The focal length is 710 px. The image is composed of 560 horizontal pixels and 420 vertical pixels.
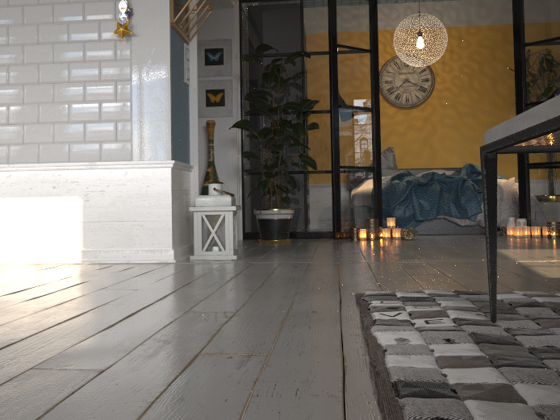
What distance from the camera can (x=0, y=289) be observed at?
290cm

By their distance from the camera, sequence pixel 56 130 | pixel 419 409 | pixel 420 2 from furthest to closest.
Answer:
1. pixel 420 2
2. pixel 56 130
3. pixel 419 409

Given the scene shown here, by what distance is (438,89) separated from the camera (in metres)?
9.39

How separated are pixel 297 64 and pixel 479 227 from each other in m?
2.44

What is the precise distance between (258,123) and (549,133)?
18.6ft

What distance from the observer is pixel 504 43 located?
30.6ft

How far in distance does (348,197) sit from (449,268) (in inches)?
117

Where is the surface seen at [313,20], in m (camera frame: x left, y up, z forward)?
(-0.32, 1.84, 6.85)

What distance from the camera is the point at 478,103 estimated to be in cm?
935

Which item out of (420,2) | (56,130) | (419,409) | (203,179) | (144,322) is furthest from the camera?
(420,2)

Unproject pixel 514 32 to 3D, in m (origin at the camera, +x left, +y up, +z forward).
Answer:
(-2.19, 1.66, 6.71)

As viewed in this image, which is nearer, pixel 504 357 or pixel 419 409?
pixel 419 409

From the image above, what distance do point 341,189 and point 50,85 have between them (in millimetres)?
3045

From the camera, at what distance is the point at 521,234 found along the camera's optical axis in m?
6.43

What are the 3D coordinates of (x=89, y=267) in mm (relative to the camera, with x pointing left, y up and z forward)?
(1048, -316, 3912)

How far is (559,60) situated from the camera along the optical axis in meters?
6.40

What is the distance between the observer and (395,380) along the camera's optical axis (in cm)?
127

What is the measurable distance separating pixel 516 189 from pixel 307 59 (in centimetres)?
244

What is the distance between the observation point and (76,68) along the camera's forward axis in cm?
416

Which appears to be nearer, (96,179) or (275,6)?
(96,179)

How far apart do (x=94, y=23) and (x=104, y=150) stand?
76cm

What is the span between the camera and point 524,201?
21.9 ft
